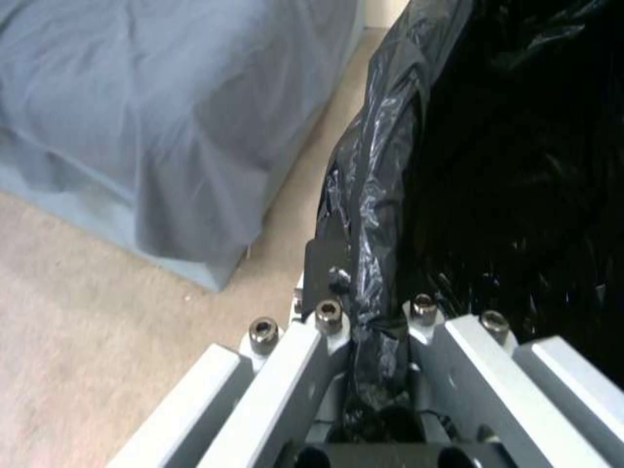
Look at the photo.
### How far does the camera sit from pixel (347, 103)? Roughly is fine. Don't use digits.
eighty centimetres

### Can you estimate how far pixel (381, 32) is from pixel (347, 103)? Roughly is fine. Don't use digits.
twenty-nine centimetres

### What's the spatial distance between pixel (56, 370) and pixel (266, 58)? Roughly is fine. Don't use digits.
fifty-four centimetres

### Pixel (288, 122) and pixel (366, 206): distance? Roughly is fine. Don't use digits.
forty-seven centimetres

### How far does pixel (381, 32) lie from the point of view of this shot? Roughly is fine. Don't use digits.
ninety-five centimetres

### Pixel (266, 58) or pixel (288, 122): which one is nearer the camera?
pixel (266, 58)

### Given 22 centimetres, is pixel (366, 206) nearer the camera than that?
yes

